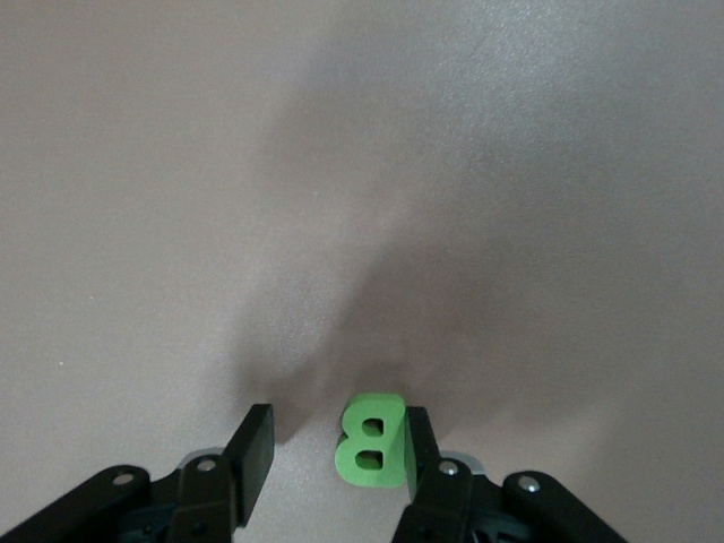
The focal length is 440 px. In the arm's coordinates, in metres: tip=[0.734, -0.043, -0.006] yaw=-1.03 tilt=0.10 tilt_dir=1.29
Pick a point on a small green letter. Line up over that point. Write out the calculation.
Small green letter: at (370, 449)
Going straight down, the gripper lands at: (338, 442)
Error right in the image ≈ 0.013 m
Error up in the image ≈ 0.000 m
Image right, in the arm's axes = (cos(yaw), sin(yaw)) = (cos(-1.03), sin(-1.03)) = (0.515, -0.857)
Image up, in the arm's axes = (-sin(yaw), cos(yaw)) = (0.857, 0.515)
Move = error right × image right + error up × image up = 0.013 × (0.515, -0.857) + 0.000 × (0.857, 0.515) = (0.007, -0.011) m
New position = tip + move = (0.734, -0.043) + (0.007, -0.011) = (0.741, -0.054) m
Distance to move = √(0.007² + (-0.011)²) = 0.013 m
Lined up before the move (within 0.02 m)? 0.013 < 0.02, so yes
